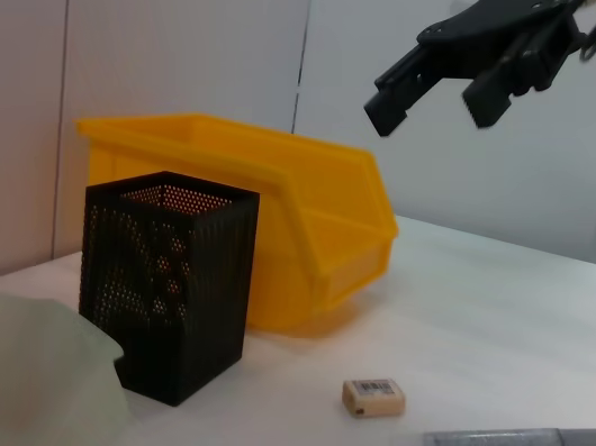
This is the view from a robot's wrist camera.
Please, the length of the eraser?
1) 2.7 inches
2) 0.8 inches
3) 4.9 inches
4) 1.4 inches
4
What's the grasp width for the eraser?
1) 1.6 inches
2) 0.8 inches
2
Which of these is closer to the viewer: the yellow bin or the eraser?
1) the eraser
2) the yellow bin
1
